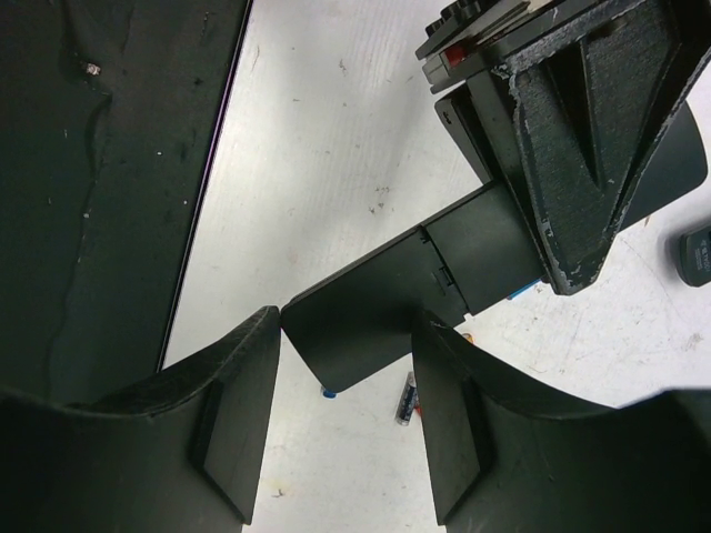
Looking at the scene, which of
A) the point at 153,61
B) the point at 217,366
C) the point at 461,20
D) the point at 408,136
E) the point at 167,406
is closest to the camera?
the point at 167,406

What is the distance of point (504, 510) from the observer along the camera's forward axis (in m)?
0.068

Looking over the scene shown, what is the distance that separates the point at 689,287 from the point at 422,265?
36.3 cm

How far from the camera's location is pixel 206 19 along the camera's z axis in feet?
0.904

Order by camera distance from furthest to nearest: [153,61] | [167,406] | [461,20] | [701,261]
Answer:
1. [701,261]
2. [153,61]
3. [461,20]
4. [167,406]

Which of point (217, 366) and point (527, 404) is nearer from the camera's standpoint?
point (527, 404)

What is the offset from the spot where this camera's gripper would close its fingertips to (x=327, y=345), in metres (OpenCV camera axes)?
(-0.006, 0.009, 0.002)

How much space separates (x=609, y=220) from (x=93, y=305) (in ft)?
0.986

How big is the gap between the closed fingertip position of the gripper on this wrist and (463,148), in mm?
77

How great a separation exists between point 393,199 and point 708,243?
0.261 m

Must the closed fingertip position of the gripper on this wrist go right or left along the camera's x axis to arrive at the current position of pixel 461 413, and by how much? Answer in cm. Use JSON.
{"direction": "right", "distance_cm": 2.3}

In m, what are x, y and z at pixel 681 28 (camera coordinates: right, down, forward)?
(0.092, -0.066, 0.121)

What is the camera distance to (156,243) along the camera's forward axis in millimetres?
293

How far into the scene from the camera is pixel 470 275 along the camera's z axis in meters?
0.148

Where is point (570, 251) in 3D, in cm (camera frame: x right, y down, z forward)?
(7.0, -0.4, 14.1)

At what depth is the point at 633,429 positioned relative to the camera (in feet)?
0.127

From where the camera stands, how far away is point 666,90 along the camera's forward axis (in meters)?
0.126

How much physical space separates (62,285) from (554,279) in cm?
29.4

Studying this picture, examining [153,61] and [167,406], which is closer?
[167,406]

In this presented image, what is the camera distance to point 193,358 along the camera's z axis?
9.8 cm

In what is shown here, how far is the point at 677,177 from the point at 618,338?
11.00 inches

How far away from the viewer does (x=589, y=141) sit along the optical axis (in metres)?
0.128

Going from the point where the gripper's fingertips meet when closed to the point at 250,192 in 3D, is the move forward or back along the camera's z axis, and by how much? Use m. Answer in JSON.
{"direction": "forward", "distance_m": 0.150}

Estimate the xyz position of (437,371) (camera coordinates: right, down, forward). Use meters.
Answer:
(0.020, 0.026, 0.107)

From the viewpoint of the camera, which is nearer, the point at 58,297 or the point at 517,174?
the point at 517,174

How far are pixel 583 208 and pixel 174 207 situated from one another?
0.812ft

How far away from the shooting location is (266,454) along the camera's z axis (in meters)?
0.334
